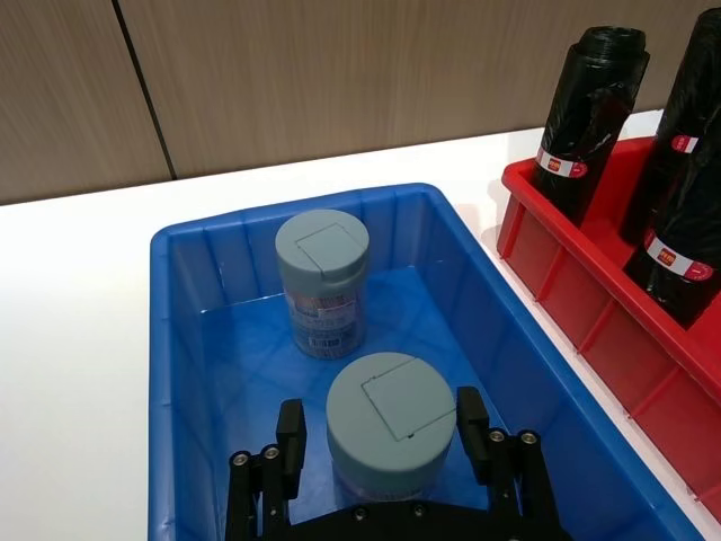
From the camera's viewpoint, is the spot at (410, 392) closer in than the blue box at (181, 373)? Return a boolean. true
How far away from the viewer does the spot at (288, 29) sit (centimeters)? 34.9 centimeters
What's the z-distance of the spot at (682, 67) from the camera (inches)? 10.9 inches
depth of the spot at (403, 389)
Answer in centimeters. 16.2 centimeters
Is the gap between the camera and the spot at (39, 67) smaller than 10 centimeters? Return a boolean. false
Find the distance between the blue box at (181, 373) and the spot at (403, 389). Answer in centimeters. 9.7 centimeters
